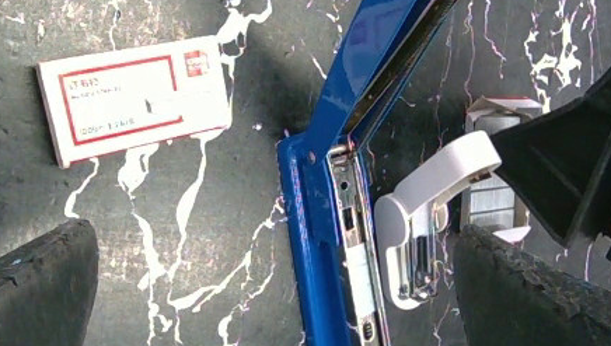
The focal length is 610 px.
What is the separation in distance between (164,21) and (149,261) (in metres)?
0.100

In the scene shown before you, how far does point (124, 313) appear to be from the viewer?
25.2 cm

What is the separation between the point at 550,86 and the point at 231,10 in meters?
0.208

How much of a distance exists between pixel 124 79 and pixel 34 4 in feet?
0.139

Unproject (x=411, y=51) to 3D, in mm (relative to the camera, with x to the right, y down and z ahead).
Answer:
(37, -43, 212)

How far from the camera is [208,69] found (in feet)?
0.785

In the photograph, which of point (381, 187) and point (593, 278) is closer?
point (381, 187)

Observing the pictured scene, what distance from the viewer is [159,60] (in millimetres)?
229

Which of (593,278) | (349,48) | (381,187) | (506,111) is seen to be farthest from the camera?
(593,278)

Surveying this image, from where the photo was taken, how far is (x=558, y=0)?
359 millimetres

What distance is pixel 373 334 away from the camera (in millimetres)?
283

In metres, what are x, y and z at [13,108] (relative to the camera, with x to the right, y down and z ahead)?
(-0.108, -0.024, 0.220)

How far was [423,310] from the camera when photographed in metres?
0.338

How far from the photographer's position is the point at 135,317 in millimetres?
255

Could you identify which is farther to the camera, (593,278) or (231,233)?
(593,278)

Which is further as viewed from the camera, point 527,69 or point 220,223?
point 527,69

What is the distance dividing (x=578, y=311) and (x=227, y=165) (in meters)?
0.192

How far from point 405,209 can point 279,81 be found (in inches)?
3.33

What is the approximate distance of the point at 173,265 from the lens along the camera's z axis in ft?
0.853

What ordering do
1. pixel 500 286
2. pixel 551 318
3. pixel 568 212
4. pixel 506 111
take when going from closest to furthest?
pixel 551 318 → pixel 500 286 → pixel 568 212 → pixel 506 111

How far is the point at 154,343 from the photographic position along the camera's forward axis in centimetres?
26.1

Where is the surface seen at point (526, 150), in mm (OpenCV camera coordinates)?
(102, -11, 285)

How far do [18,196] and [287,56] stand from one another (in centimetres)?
12.8
